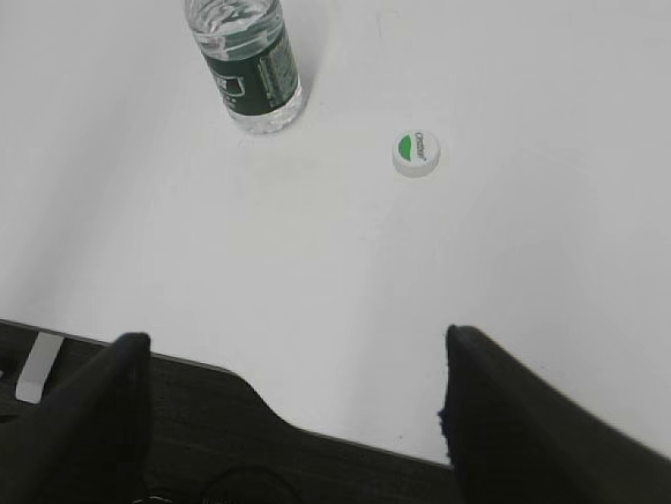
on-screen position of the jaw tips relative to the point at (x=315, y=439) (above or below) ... above
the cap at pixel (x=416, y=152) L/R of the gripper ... right
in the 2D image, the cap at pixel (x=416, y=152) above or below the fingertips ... above
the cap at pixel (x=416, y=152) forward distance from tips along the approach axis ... 27.3 cm
